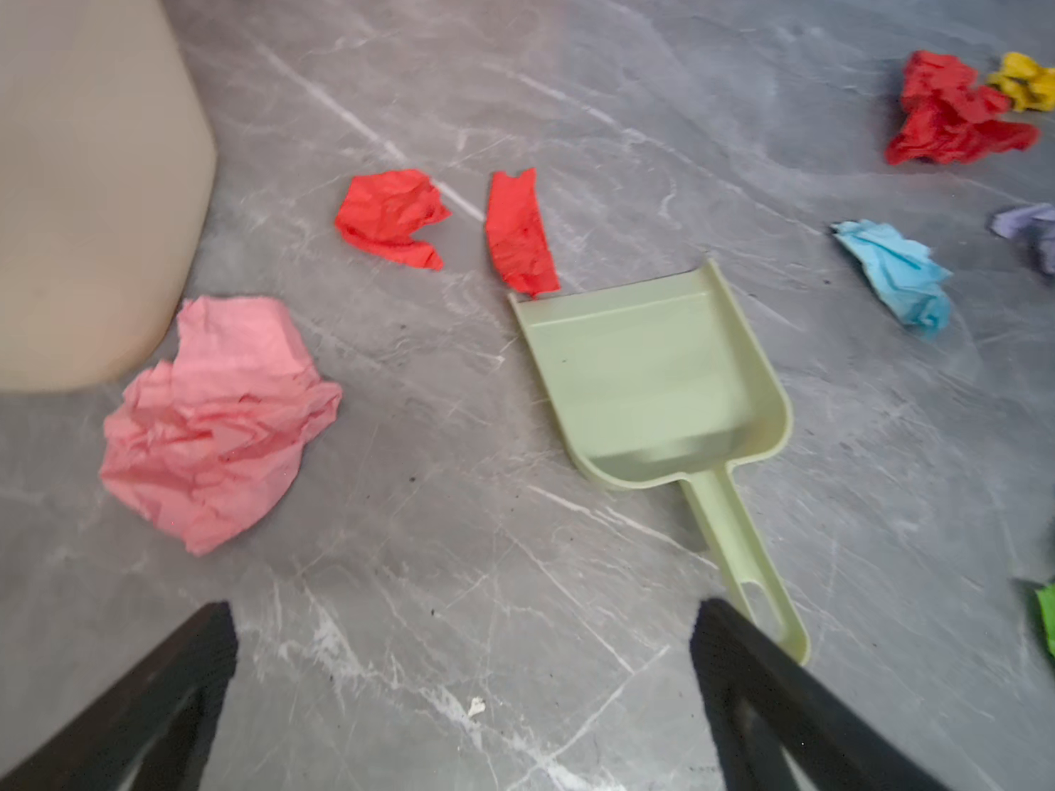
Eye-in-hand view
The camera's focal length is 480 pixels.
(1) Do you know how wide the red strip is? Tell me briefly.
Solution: Around 38 mm across.
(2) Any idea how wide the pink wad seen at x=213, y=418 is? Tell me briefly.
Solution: Approximately 82 mm.
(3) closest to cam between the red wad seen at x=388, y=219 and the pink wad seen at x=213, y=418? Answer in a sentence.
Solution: It's the pink wad.
